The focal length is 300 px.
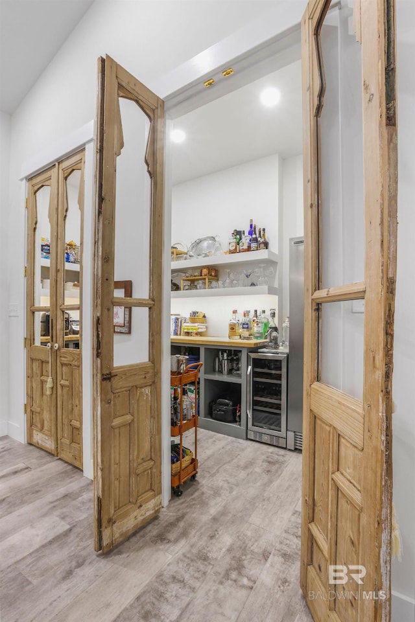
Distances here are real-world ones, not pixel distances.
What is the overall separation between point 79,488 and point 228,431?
4.87 feet

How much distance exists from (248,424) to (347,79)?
274 cm

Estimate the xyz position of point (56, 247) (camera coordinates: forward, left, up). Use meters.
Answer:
(2.63, 1.30, 0.55)

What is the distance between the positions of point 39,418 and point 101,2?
343 cm

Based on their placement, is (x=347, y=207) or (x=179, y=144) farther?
(x=179, y=144)

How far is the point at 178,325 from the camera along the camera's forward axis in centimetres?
418

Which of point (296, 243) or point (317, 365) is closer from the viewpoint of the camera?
point (317, 365)

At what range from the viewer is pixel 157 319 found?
188cm

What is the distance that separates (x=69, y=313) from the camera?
8.39 ft

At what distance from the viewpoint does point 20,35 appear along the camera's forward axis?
2514mm

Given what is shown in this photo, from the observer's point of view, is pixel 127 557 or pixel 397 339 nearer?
pixel 397 339

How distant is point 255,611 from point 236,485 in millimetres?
937

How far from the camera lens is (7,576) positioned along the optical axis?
1.41m

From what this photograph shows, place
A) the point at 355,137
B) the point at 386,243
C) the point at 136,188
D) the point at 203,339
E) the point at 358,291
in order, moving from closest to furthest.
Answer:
the point at 386,243, the point at 358,291, the point at 355,137, the point at 136,188, the point at 203,339

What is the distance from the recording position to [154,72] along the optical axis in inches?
75.1

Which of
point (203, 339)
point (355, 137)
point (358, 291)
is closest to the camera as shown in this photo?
point (358, 291)

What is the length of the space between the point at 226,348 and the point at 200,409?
2.44 ft

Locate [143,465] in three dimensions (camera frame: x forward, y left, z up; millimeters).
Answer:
(1771, 373, -902)

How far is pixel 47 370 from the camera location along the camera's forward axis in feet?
8.98

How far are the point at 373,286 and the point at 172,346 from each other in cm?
315

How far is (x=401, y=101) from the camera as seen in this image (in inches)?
43.5

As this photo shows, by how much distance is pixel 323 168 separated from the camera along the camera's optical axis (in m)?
1.21

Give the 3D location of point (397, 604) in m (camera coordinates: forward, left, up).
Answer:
(1.11, -0.69, -1.08)
